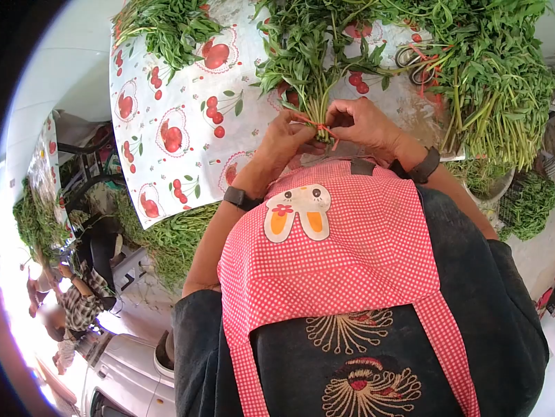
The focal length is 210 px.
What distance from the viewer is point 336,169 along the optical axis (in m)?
0.283

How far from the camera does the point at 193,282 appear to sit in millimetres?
281

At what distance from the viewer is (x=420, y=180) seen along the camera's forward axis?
0.260m

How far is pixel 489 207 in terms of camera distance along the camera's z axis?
1122mm

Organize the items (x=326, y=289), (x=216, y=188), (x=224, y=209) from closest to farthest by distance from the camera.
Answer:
1. (x=326, y=289)
2. (x=224, y=209)
3. (x=216, y=188)

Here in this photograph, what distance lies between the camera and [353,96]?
35.3 cm

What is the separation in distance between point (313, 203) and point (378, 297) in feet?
0.352

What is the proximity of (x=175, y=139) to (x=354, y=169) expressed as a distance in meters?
0.414

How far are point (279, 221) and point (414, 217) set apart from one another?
122mm

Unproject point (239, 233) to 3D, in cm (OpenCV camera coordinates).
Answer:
(-3.8, 2.4, 21.1)

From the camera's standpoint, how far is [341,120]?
336 mm

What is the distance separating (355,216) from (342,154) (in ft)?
0.798

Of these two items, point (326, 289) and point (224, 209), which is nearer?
point (326, 289)

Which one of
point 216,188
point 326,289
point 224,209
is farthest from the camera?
point 216,188

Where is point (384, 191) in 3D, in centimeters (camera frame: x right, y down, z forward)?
(10.7, -1.7, 19.5)

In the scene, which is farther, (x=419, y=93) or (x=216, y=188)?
(x=216, y=188)

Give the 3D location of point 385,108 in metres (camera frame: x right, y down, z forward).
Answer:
(0.205, -0.203, 0.351)

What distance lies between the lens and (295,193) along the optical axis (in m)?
0.218

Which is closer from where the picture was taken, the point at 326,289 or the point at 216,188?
the point at 326,289

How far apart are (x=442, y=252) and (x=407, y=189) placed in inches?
2.88

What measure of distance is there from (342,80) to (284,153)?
0.663 feet

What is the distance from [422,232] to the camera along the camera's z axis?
0.490 feet

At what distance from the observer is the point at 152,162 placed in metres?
0.483
